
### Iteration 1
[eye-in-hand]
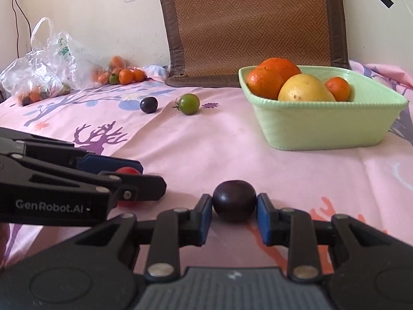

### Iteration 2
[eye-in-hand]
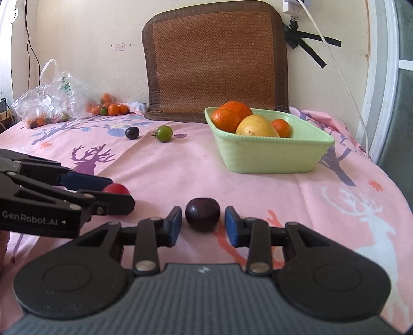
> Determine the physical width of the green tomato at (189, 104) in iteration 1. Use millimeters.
31 millimeters
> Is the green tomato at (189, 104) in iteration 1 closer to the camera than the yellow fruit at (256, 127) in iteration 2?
no
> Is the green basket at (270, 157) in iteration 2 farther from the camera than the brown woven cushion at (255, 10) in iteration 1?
no
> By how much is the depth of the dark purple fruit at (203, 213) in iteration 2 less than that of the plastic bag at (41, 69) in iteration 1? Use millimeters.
337 millimeters
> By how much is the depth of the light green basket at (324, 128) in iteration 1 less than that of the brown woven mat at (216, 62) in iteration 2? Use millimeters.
238 millimeters
